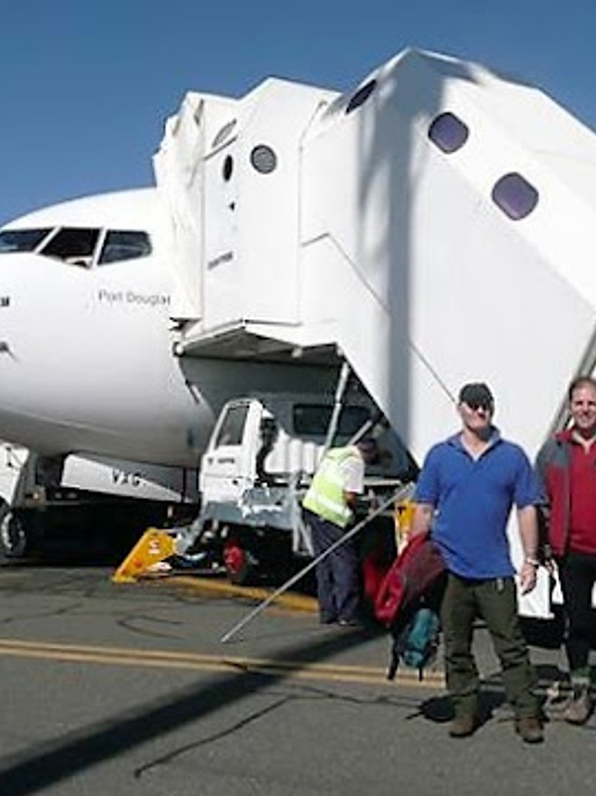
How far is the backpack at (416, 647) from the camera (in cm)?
609.0
